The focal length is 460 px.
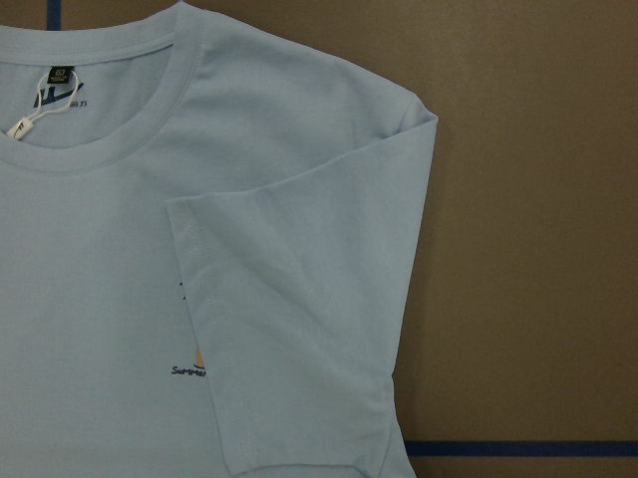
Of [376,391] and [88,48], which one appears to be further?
[88,48]

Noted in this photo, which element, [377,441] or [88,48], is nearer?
[377,441]

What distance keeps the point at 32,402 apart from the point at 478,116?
0.346 metres

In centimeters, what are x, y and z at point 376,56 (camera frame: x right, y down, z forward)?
(3.6, -11.8, 30.0)

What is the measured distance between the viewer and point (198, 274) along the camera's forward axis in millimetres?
299

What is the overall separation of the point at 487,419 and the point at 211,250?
205mm

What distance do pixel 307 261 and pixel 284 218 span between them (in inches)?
1.24

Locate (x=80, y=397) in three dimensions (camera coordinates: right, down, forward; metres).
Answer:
(-0.158, 0.106, 0.303)

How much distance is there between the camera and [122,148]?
307 mm

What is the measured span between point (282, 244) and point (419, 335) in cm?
10.5

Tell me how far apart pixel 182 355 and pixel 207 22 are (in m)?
0.220

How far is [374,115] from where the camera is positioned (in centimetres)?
29.7

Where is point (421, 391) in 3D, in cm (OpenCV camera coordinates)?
(6.4, 9.8, 29.2)

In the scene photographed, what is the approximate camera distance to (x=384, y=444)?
282 millimetres

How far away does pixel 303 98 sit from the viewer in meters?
0.301

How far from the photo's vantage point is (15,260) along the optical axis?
0.308 m

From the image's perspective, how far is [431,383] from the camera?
29.2 cm

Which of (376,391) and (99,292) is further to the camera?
(99,292)

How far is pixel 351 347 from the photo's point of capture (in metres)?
0.293

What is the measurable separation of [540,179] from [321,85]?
5.99 inches

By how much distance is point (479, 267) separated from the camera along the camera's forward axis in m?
0.292
